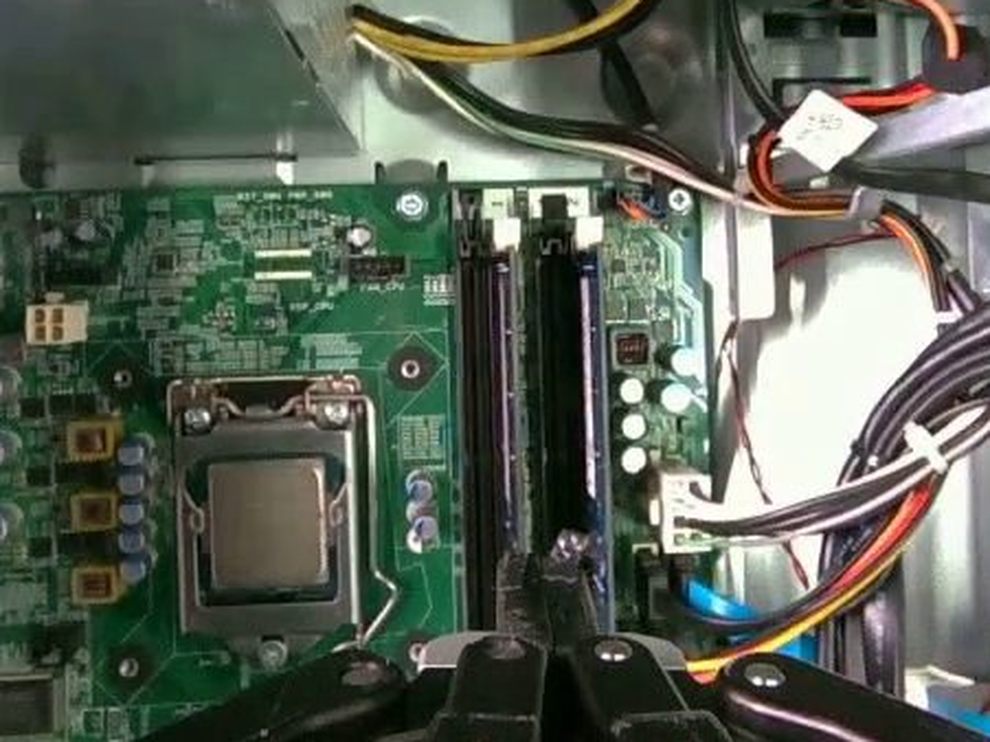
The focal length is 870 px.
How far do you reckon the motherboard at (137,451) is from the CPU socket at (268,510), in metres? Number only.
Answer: 0.036
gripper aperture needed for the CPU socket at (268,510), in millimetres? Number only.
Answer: 48
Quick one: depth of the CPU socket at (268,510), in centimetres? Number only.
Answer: 22.4
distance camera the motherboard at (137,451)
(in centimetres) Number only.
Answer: 22.0
